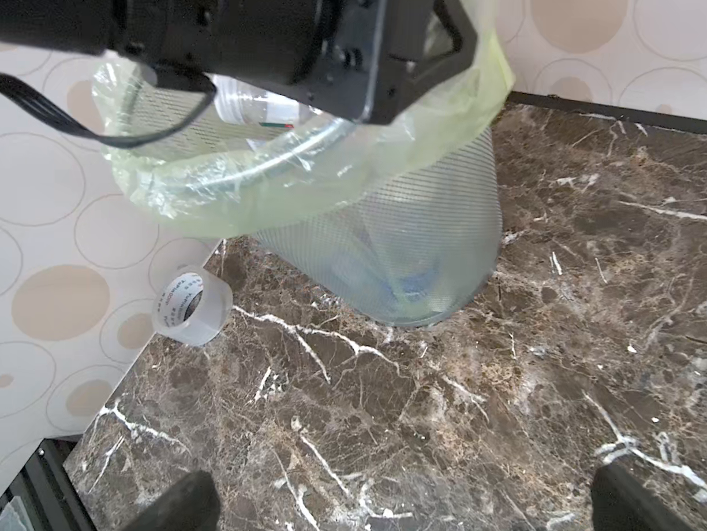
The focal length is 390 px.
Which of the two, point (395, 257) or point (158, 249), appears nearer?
point (395, 257)

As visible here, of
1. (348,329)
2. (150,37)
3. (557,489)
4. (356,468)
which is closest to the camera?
(150,37)

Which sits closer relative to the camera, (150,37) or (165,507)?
(165,507)

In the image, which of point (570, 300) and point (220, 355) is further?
point (220, 355)

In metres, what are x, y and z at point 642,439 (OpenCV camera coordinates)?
(0.238, 0.135, 0.290)

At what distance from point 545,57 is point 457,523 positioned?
50.8cm

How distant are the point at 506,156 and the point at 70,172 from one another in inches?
21.85

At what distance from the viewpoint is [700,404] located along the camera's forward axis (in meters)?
0.281

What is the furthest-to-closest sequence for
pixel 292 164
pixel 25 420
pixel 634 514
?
pixel 25 420
pixel 292 164
pixel 634 514

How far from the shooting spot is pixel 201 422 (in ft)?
1.675

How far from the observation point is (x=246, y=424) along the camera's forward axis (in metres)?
0.478

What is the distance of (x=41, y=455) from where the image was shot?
62.0cm

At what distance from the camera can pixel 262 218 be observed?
229 mm

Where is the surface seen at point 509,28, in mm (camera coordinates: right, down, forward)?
(200, -283, 472)

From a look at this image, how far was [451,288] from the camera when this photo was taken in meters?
0.382

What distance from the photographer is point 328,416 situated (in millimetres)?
433

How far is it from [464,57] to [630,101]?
1.290ft

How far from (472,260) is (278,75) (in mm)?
281

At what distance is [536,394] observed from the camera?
34.2 cm

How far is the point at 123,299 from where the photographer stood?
2.108ft

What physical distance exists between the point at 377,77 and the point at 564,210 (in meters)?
0.366

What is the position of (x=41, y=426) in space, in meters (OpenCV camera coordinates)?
(-0.441, 0.216, 0.622)

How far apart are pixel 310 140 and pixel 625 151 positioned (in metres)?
0.390
